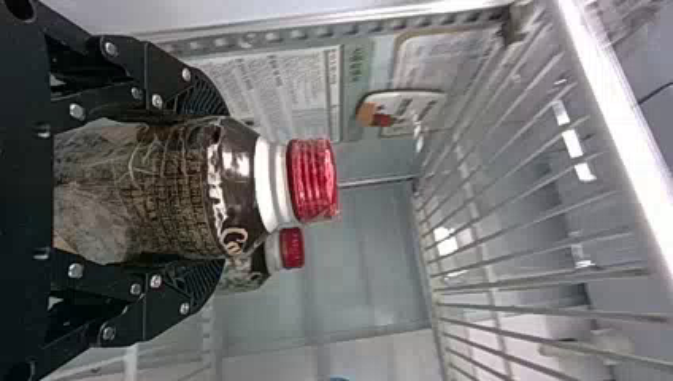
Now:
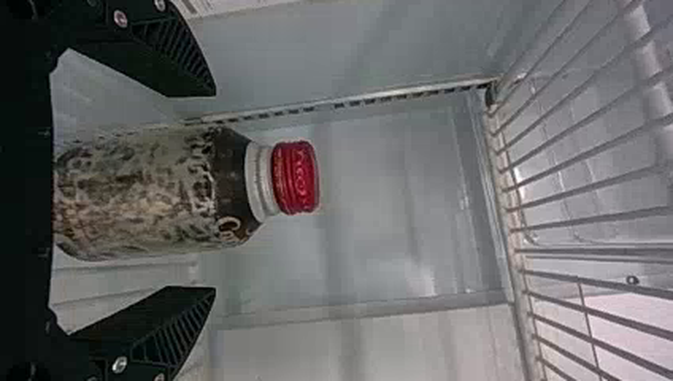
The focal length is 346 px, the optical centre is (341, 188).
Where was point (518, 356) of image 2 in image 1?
[438, 364]
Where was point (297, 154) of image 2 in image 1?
[295, 234]
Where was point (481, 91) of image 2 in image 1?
[408, 182]
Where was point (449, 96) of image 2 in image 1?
[388, 185]
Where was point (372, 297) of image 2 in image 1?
[337, 328]
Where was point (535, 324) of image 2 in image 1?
[446, 340]
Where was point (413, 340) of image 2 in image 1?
[367, 358]
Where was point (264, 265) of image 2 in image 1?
[258, 307]
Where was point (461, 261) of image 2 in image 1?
[399, 299]
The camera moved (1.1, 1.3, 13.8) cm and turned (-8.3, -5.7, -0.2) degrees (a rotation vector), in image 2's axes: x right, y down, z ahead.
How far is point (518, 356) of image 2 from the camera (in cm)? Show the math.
Match in image 1: (438, 364)
Lens distortion: small
Without the rotation = (438, 364) rotated by (8.3, 5.7, 0.2) degrees = (469, 310)
Disparity in x = 469 − 518 = -49 px
Pixels from centre = 469 − 341 = 128 px
Depth = (focal length × move right − pixels from centre × move ahead) / disparity = (346 × 1.1 − 128 × 13.8) / (-49) = (380.6 − 1766.4) / (-49) = -1385.8 / (-49) = 28.3 cm
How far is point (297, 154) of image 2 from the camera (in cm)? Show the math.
Match in image 1: (295, 234)
Lens distortion: small
Without the rotation = (295, 234) rotated by (8.3, 5.7, 0.2) degrees = (330, 183)
Disparity in x = 330 − 297 = 33 px
Pixels from centre = 330 − 341 = -11 px
Depth = (focal length × move right − pixels from centre × move ahead) / disparity = (346 × 1.1 − (-11) × 13.8) / 33 = (380.6 − (-151.8)) / 33 = 532.4 / 33 = 16.1 cm
